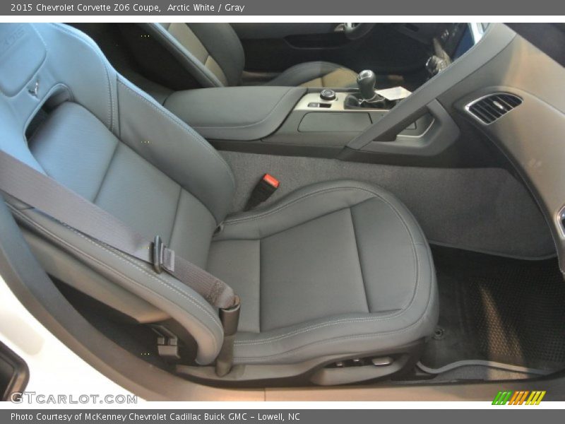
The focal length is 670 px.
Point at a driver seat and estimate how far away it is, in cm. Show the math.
Position in the image: (228, 58)
Opposite edges: (137, 39), (355, 85)
Size in pixels = √((355 - 137)² + (85 - 39)²) = 223 px
Real size ≈ 72.2 cm
Distance = focal length × real size / size in pixels = 670 × 72.2 / 223 = 216.9 cm
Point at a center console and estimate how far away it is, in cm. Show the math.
Position in the image: (289, 117)
Opposite edges: (166, 107), (429, 115)
Size in pixels = √((429 - 166)² + (115 - 107)²) = 263 px
Real size ≈ 71.5 cm
Distance = focal length × real size / size in pixels = 670 × 71.5 / 263 = 182.1 cm
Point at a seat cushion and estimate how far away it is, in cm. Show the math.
Position in the image: (326, 274)
Opposite edges: (212, 272), (432, 272)
Size in pixels = 432 - 212 = 220 px
Real size ≈ 53.2 cm
Distance = focal length × real size / size in pixels = 670 × 53.2 / 220 = 162.0 cm
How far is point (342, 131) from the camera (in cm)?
179.8
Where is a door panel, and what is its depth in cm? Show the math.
Position in the image: (335, 46)
Opposite edges: (243, 45), (428, 48)
Size in pixels = √((428 - 243)² + (48 - 45)²) = 185 px
Real size ≈ 68.2 cm
Distance = focal length × real size / size in pixels = 670 × 68.2 / 185 = 247.0 cm
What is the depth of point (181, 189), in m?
1.626
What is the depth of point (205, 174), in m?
1.626
